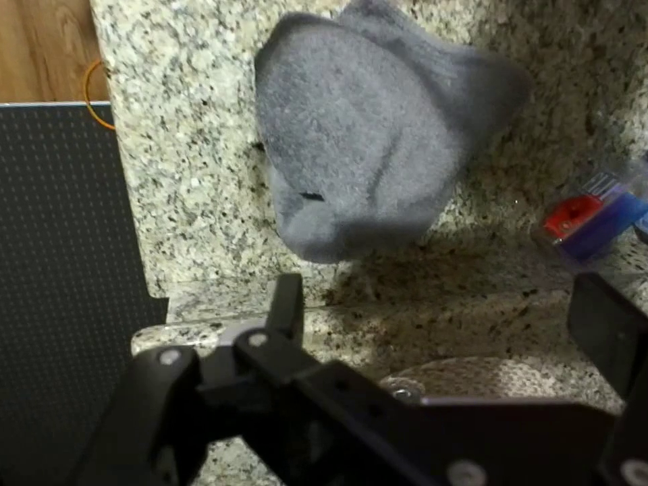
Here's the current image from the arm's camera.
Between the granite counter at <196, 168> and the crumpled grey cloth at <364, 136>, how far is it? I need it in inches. roughly 8.2 in
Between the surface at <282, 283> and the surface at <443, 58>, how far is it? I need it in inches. roughly 13.0 in
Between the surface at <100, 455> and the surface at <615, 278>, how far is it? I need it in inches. roughly 24.3 in
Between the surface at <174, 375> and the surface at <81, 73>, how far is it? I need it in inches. roughly 53.4 in
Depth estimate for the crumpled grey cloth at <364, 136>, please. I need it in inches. roughly 14.8 in
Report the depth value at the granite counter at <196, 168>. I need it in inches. roughly 20.0 in
